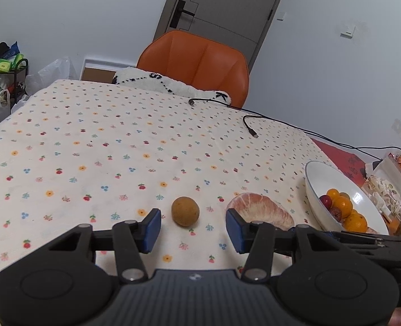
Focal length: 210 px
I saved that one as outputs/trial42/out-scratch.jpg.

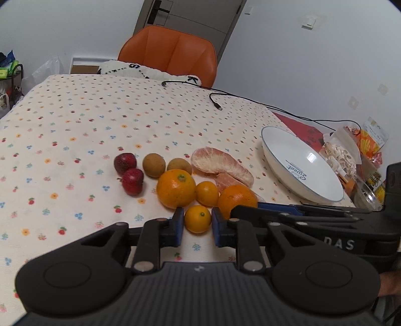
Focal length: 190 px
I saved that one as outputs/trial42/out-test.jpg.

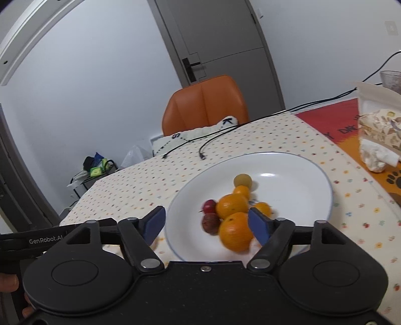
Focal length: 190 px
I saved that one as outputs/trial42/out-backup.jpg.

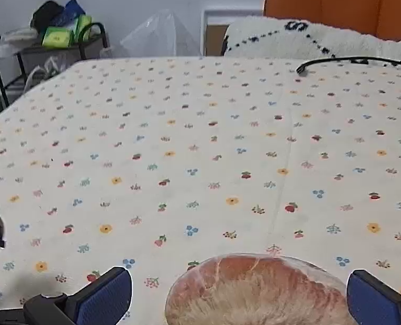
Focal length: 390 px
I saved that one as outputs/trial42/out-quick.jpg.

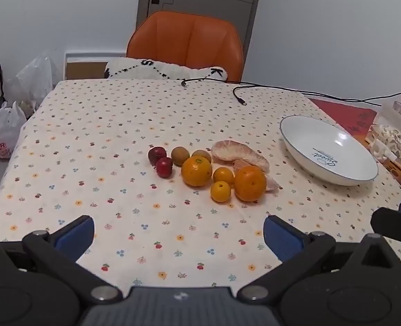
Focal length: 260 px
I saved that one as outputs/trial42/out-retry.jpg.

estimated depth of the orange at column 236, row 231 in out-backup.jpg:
17.4cm.
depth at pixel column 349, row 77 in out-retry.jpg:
103.2cm.
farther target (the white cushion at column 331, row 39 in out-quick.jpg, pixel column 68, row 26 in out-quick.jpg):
Pixel column 68, row 26 in out-quick.jpg.
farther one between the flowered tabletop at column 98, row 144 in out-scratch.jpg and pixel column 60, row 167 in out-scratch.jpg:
The flowered tabletop at column 98, row 144 in out-scratch.jpg.
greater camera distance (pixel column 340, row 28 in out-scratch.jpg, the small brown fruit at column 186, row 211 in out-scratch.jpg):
Pixel column 340, row 28 in out-scratch.jpg.
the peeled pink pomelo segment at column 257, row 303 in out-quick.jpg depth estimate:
15.8cm.
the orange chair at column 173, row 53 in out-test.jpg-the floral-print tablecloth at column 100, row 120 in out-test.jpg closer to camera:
The floral-print tablecloth.
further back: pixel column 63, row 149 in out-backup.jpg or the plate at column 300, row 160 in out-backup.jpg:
Pixel column 63, row 149 in out-backup.jpg.
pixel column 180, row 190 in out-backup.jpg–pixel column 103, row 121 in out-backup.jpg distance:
180.2cm.
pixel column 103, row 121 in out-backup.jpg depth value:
167.4cm.
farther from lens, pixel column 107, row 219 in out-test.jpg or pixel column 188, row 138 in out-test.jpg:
Pixel column 188, row 138 in out-test.jpg.
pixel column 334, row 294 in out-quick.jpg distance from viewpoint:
15.7cm.
